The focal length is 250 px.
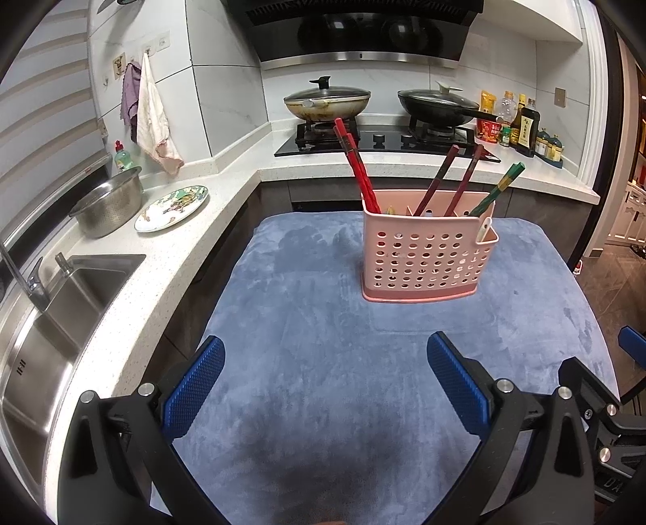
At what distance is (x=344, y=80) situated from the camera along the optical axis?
0.92m

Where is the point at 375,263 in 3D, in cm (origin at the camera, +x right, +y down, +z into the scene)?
(6.5, 0.2, 30.9)

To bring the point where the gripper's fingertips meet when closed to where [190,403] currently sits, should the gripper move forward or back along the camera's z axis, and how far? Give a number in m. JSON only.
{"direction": "back", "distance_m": 0.062}

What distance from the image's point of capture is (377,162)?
62.2 centimetres

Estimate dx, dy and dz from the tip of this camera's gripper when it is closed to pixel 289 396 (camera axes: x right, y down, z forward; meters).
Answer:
(-0.040, 0.123, 0.128)

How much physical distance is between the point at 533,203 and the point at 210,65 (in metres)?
1.16

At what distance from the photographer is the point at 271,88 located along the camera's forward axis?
96.7cm

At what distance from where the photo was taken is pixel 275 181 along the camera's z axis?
2.270 feet

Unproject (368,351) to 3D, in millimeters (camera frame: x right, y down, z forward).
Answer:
(56, 112, 295)

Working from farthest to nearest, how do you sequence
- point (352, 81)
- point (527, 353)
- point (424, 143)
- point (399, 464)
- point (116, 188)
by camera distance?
point (352, 81), point (424, 143), point (116, 188), point (527, 353), point (399, 464)

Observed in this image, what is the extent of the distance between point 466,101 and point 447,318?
0.84 metres

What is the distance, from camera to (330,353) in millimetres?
298

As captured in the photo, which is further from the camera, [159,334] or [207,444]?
[159,334]

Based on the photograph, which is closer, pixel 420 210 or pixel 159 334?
pixel 420 210

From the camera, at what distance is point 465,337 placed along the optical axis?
0.29m

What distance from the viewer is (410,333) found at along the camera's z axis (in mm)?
307

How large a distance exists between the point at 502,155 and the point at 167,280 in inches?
43.24

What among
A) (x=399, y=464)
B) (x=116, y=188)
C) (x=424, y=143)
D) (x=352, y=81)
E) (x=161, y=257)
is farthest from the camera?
(x=352, y=81)

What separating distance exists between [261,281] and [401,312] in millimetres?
226

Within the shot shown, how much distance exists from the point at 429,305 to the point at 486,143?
0.94m

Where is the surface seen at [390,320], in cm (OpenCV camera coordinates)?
(9.2, 7.9, 32.6)

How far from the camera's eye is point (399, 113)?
994mm

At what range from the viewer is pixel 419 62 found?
0.77 m

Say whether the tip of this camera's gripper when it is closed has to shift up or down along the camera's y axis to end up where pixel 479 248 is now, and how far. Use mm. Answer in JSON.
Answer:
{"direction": "up", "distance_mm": 52}

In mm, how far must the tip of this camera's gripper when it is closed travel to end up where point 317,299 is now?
237

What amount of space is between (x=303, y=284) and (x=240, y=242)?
0.28m

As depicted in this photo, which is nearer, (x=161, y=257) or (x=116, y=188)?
(x=161, y=257)
